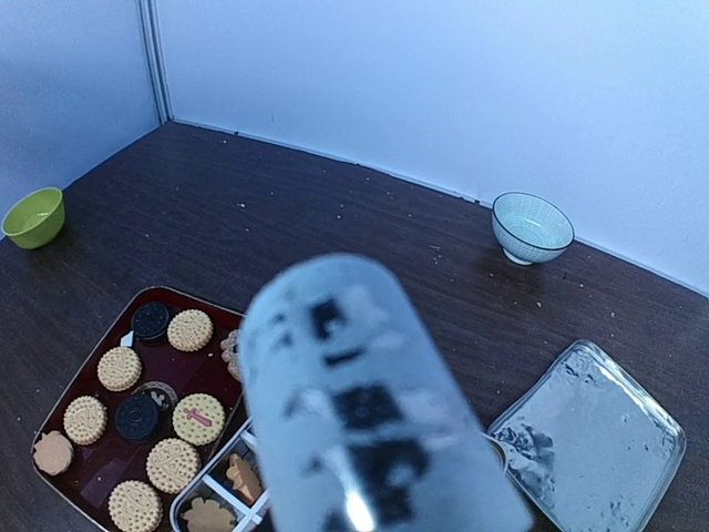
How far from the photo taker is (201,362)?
0.329 m

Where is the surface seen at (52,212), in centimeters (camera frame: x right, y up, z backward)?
(-43.2, 7.1, -40.2)

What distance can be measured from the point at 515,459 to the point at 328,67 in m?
0.576

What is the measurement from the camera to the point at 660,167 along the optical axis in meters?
0.402

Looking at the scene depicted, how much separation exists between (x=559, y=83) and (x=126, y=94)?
2.607 feet

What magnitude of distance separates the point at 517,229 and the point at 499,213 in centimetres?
4.4

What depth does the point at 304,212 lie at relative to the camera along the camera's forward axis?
50.7 centimetres

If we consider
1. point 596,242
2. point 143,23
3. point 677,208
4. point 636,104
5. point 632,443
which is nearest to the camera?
point 632,443

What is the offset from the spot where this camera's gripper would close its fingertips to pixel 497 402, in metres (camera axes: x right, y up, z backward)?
(0.129, -0.078, -0.231)

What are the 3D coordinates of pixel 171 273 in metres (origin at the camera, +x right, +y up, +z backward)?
(-0.226, -0.012, -0.412)

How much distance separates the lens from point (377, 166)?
0.622m

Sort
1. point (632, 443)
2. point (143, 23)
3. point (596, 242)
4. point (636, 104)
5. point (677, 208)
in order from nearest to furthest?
1. point (632, 443)
2. point (636, 104)
3. point (677, 208)
4. point (596, 242)
5. point (143, 23)

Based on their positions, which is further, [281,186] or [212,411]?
[281,186]

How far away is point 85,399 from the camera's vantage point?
272mm

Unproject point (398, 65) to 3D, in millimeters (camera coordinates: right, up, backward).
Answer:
(55, 285, -492)

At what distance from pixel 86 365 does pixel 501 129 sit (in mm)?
589

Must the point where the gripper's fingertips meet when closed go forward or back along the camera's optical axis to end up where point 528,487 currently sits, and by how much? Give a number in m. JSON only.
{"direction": "back", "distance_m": 0.027}

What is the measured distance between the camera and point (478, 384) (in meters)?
0.339

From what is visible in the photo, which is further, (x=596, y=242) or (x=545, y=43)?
(x=596, y=242)

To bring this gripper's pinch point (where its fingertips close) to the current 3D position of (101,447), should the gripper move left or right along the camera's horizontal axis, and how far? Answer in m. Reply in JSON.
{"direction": "left", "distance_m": 0.232}

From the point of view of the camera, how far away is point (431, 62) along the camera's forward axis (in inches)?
18.50

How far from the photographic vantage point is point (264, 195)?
1.734 feet

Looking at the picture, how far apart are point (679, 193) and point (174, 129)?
0.918 metres

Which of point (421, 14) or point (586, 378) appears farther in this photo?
point (421, 14)

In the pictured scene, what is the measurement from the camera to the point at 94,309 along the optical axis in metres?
0.361

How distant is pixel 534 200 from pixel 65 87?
2.676 feet

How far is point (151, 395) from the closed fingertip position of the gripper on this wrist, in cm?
29.3
